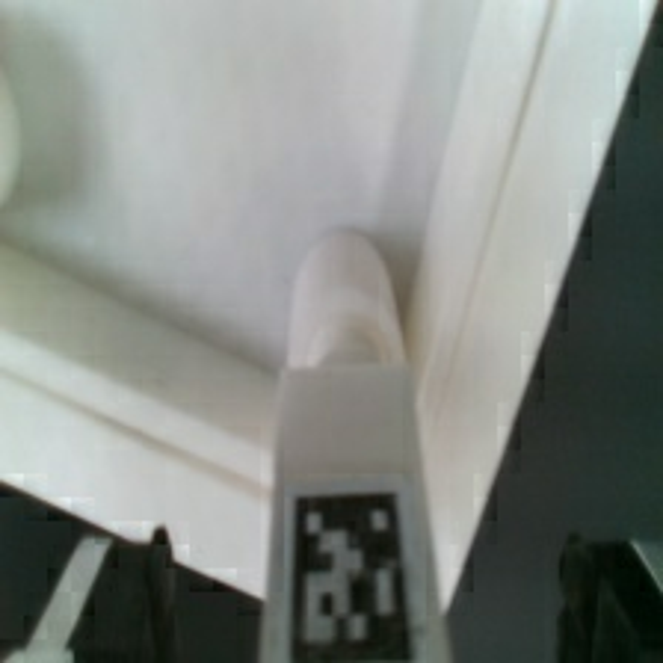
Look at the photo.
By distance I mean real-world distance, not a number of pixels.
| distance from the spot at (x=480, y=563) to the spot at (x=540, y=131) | 10.3 cm. |
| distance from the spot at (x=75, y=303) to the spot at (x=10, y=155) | 2.7 cm. |
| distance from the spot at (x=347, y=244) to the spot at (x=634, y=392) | 10.6 cm. |
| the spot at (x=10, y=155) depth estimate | 12.6 cm. |
